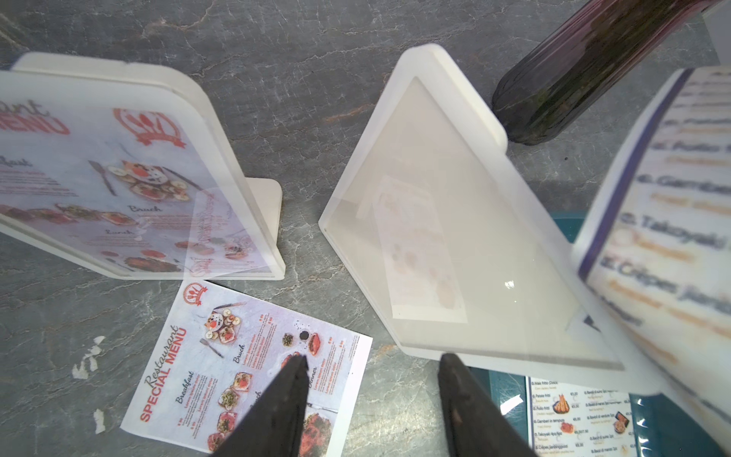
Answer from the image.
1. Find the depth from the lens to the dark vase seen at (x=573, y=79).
Approx. 10.8 in
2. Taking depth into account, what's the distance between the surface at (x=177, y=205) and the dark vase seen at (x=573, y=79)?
Approx. 14.9 in
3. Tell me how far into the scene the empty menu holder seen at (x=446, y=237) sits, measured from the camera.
Approx. 5.8 in
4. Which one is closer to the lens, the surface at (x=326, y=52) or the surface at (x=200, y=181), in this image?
The surface at (x=200, y=181)
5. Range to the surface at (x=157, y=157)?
Approx. 4.6 in
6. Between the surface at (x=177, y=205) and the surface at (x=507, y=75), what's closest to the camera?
The surface at (x=177, y=205)
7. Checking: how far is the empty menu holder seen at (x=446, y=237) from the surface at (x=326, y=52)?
Approx. 12.4 in
